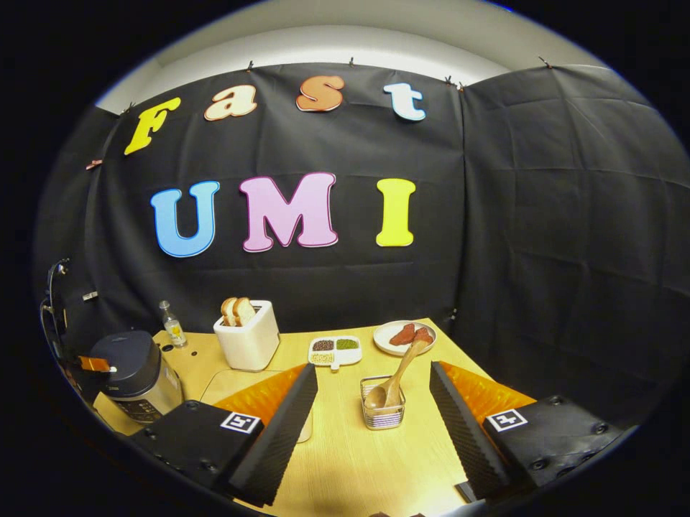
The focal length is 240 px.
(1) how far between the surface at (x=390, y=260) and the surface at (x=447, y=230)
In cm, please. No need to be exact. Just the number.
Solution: 32
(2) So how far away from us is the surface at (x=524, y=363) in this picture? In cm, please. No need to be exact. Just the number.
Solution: 63
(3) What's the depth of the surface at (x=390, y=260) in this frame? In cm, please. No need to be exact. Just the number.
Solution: 93
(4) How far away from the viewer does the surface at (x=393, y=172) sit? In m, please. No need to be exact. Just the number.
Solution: 0.88
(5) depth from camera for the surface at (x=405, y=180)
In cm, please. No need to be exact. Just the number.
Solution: 89
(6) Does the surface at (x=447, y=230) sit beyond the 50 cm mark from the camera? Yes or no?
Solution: Yes.
